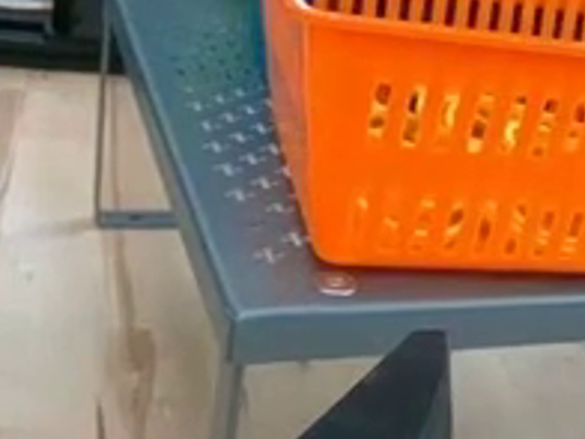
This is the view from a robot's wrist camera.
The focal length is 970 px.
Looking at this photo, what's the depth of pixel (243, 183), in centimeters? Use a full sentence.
Relative to the camera, pixel (243, 183) sits at a depth of 25.5 cm.

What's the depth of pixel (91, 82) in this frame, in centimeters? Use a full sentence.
Pixel (91, 82) has a depth from the camera of 71.4 cm.

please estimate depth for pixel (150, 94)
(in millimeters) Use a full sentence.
The z-distance from the camera to pixel (150, 94) is 309 mm.

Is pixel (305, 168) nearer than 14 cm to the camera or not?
no

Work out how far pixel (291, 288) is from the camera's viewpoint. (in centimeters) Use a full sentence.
In this image, the depth of pixel (291, 288) is roughly 20.7 cm.

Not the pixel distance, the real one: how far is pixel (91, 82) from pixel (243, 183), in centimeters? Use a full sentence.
distance from pixel (91, 82) to pixel (243, 183) is roughly 48.4 cm

